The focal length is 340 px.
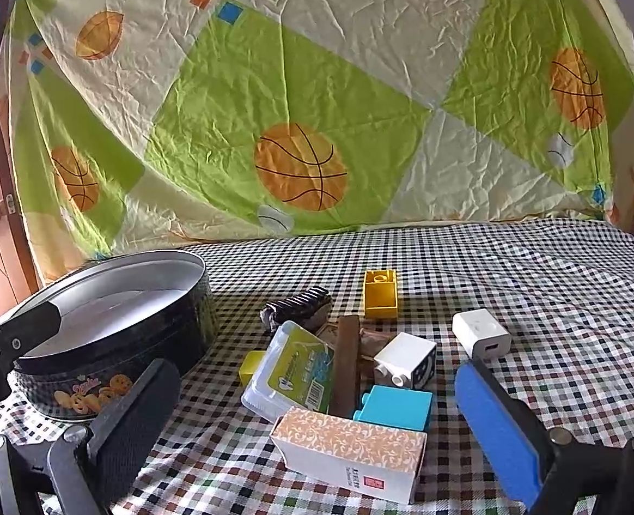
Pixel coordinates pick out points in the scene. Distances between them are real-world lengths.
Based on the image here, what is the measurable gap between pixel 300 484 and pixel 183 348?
0.164 metres

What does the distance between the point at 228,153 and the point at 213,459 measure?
49.7 centimetres

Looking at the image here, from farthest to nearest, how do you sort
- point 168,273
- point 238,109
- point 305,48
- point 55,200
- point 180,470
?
point 55,200, point 238,109, point 305,48, point 168,273, point 180,470

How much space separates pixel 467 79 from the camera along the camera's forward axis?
0.467 metres

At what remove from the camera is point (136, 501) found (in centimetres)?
14.4

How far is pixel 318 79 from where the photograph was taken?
497 millimetres

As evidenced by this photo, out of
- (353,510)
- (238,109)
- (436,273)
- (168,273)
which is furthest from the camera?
(238,109)

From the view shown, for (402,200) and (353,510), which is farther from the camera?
(402,200)

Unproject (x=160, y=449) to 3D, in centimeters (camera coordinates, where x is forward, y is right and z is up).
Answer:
(19.0, -11.1, -13.5)

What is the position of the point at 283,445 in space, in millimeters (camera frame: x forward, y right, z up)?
(154, -17, -98)

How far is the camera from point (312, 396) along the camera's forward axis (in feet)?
0.659

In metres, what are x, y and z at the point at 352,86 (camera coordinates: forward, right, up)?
(0.497, 0.057, 0.281)

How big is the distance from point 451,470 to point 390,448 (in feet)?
0.180

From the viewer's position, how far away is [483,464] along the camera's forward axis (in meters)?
0.151

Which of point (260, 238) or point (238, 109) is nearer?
point (238, 109)

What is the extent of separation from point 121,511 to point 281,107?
1.847 feet

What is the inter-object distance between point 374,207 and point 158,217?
43.2 centimetres

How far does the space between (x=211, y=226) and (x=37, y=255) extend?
51.9 cm

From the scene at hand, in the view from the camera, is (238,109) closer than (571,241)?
No

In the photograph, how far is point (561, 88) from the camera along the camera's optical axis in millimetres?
435

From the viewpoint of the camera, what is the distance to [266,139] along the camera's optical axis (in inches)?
21.34

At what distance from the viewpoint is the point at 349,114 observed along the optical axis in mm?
515

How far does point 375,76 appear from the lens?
0.486m
